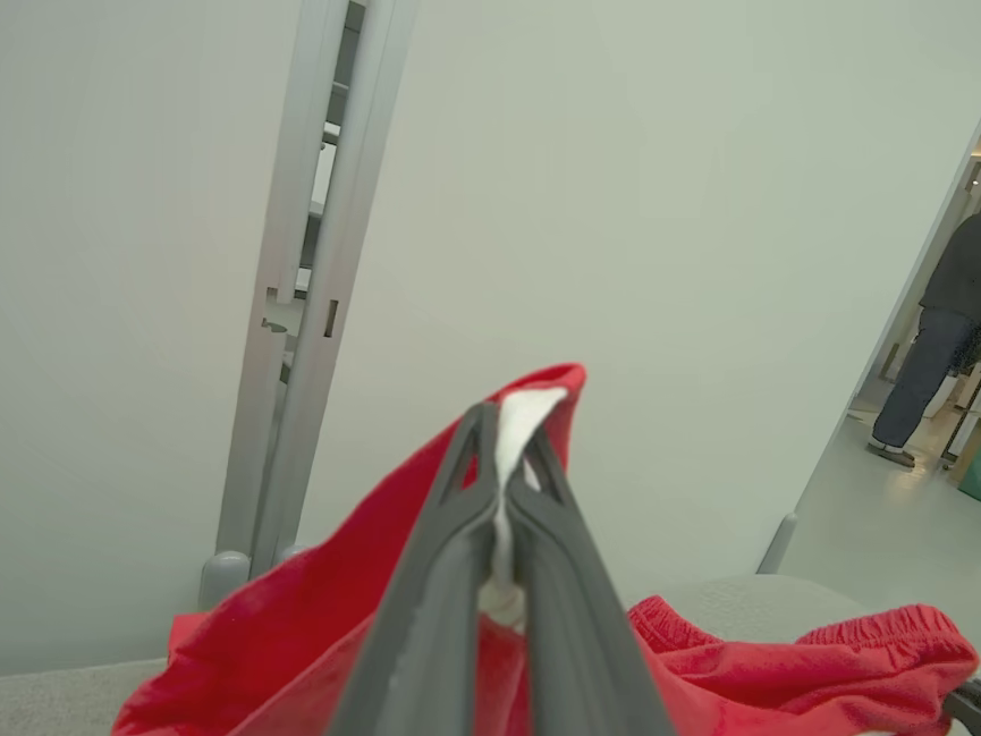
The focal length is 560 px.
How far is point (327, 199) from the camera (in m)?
0.458
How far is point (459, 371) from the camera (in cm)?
58.3
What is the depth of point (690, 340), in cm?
74.2
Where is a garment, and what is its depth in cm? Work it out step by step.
Position in the image: (948, 327)
Edges: (887, 444), (953, 312)
Size in pixels = sqrt((953 - 887)**2 + (444 - 312)**2) = 148 px
Physical size ~ 77.6 cm
Depth = focal length * physical size / size in pixels = 560 * 77.6 / 148 = 293.6 cm
